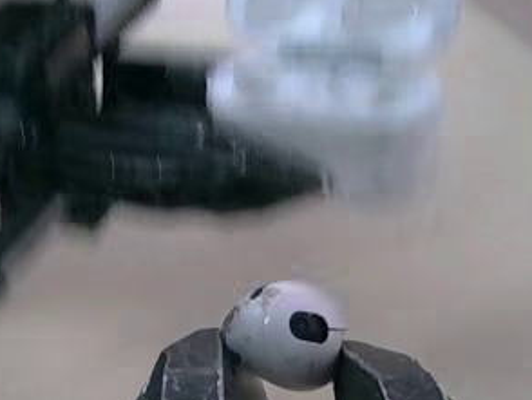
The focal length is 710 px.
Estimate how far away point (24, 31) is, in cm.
17.2
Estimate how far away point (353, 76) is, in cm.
14.7
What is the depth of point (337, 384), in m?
0.095
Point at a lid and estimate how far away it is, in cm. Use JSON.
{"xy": [384, 4], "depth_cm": 14.5}
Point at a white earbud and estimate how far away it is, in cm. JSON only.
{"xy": [283, 333], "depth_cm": 9.3}
